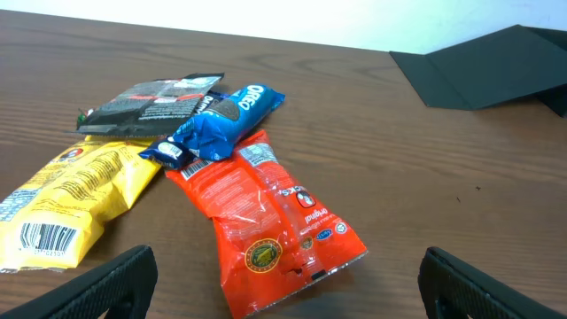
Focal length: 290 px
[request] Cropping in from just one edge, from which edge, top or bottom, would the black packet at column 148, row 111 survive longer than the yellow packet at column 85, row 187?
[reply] bottom
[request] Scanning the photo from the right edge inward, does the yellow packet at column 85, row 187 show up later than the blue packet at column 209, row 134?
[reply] yes
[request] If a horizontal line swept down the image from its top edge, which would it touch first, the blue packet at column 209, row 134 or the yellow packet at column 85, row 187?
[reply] the blue packet
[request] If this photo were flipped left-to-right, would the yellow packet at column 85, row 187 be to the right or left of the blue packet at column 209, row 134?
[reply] right
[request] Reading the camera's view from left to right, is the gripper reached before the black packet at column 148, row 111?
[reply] no
